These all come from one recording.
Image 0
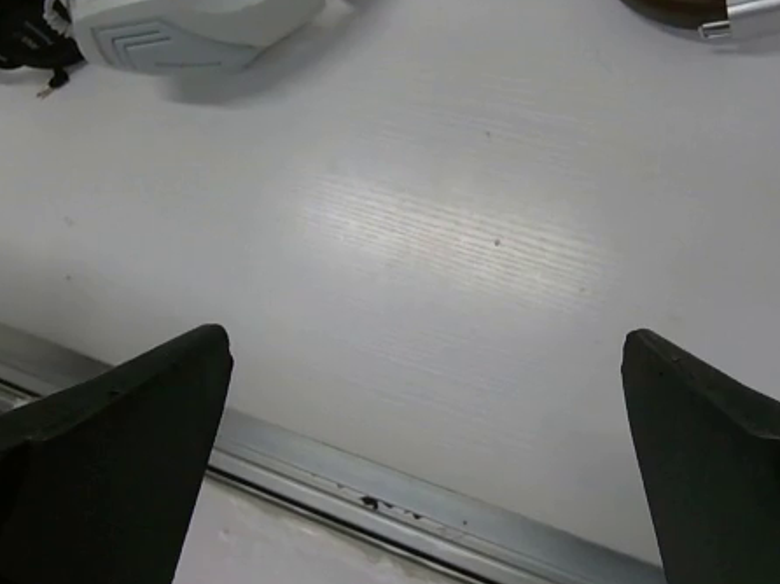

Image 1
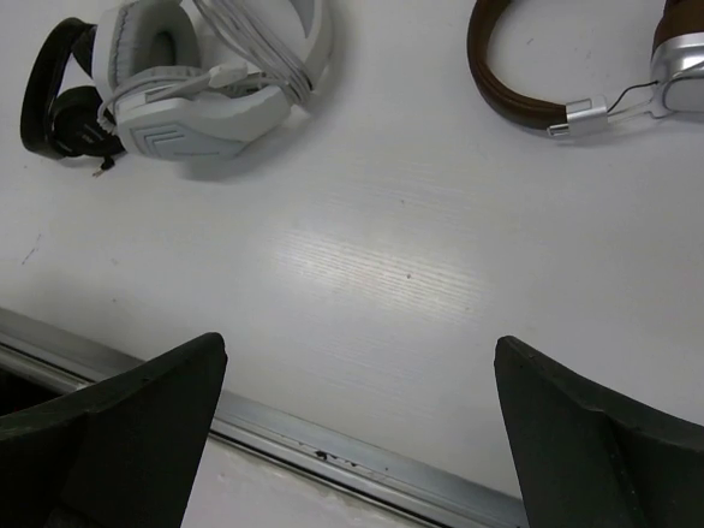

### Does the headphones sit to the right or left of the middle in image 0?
left

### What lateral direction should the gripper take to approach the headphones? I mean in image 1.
left

